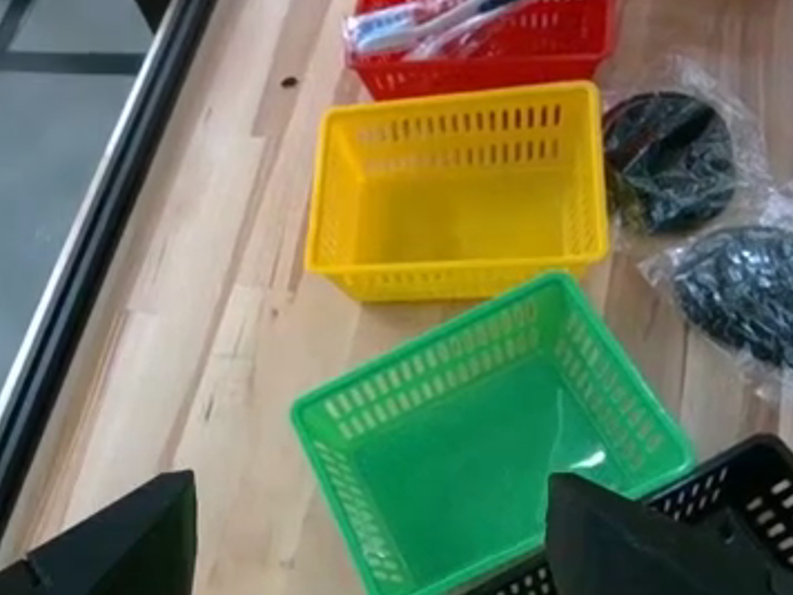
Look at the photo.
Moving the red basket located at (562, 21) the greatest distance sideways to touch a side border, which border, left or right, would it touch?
left

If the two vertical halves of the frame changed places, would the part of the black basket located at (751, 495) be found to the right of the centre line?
no

